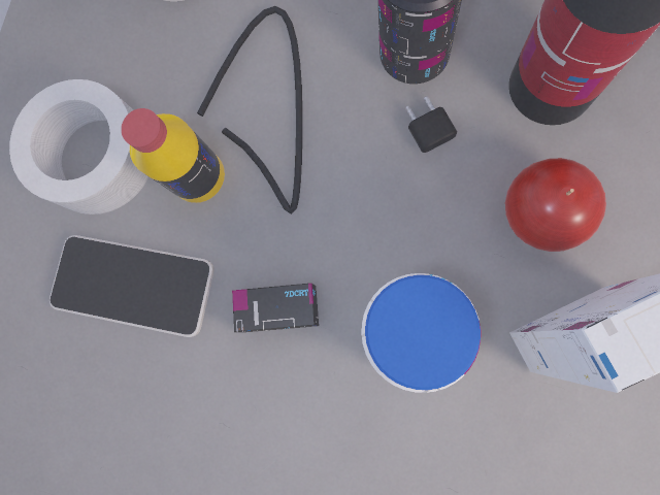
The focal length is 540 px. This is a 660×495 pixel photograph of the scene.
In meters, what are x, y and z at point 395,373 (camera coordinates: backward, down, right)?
(-0.348, 0.081, 0.042)

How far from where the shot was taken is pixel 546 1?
0.38 meters

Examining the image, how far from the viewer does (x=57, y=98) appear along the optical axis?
495mm

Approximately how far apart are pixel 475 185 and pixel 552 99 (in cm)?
9.4

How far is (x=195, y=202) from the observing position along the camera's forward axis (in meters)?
0.51

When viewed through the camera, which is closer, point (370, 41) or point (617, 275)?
point (617, 275)

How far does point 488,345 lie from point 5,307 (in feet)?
1.48

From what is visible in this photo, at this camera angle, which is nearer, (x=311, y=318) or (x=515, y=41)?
(x=311, y=318)

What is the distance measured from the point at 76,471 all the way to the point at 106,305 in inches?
5.88

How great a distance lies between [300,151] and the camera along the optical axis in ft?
1.66

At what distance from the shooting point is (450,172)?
1.619 ft

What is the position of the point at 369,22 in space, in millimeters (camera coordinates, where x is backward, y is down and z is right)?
(-527, -219, 39)

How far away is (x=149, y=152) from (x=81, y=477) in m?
0.30

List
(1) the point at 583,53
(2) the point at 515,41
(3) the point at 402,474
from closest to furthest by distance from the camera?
1. (1) the point at 583,53
2. (3) the point at 402,474
3. (2) the point at 515,41

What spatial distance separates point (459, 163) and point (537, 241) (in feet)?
0.35

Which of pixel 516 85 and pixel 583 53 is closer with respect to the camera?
pixel 583 53

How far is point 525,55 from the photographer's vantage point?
0.44 metres

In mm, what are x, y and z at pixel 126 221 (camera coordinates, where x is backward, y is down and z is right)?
(-520, -25, -195)

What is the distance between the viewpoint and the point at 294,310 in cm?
46.0

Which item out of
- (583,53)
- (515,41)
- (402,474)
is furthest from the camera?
(515,41)

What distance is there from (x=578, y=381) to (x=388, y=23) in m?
0.30

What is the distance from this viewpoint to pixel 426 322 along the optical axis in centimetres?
35.1

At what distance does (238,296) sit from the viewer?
0.47 meters
